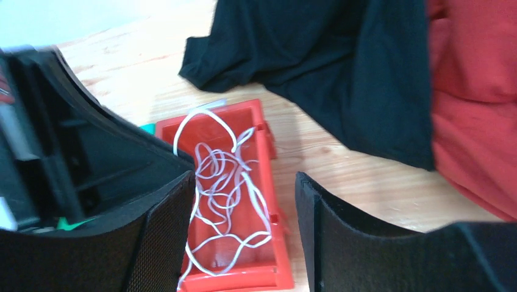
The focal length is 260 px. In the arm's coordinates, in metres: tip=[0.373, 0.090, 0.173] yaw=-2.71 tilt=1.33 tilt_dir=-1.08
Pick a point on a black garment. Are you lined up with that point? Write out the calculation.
Black garment: at (335, 52)
Spot straight below the gripper: (273, 210)
Error right in the image: about 0.078 m
Error up in the image: about 0.205 m
Image right, in the arm's axes = (cos(yaw), sin(yaw)) = (cos(-2.71), sin(-2.71)) = (-0.908, -0.418)
Image up, in the arm's axes = (-sin(yaw), cos(yaw)) = (0.418, -0.908)
Move = error right * image right + error up * image up = 0.078 * (-0.908, -0.418) + 0.205 * (0.418, -0.908) = (0.015, -0.219) m
New position = tip + move = (0.373, 0.090) + (0.015, -0.219) = (0.388, -0.129) m
Length of the move = sqrt(0.015^2 + (-0.219)^2) = 0.220 m
Lined up (within 0.02 m)? 0.220 >= 0.02, so no
